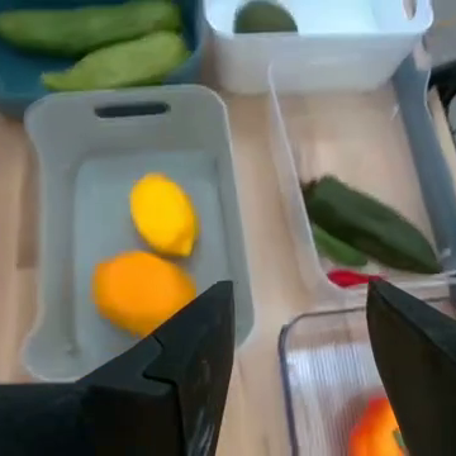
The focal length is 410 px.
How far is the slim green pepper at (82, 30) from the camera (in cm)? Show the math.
Real size ≈ 15.9 cm
Opposite edges: (1, 37), (180, 22)
Apparent size = sqrt((180 - 1)^2 + (37 - 22)^2) = 180 px
Distance from the camera = focal length * real size / apparent size = 410 * 15.9 / 180 = 36.2 cm
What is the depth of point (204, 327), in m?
0.077
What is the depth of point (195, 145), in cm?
36.4
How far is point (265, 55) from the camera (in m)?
0.344
